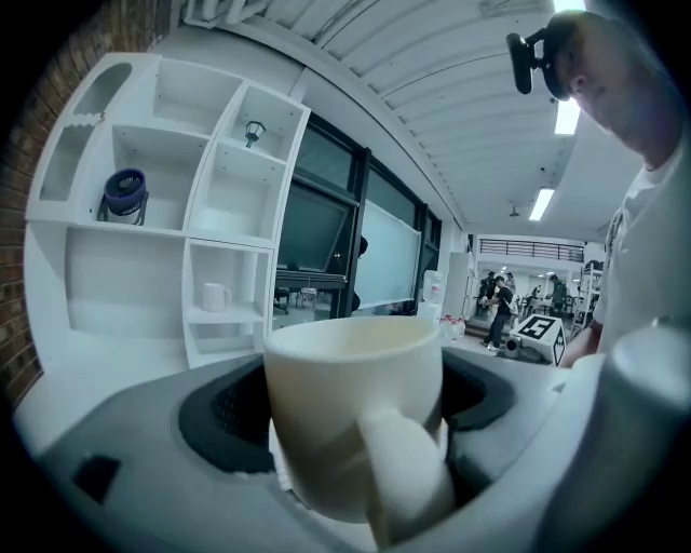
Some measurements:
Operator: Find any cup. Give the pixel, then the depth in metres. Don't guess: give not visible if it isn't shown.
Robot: x=351, y=389, 0.05 meters
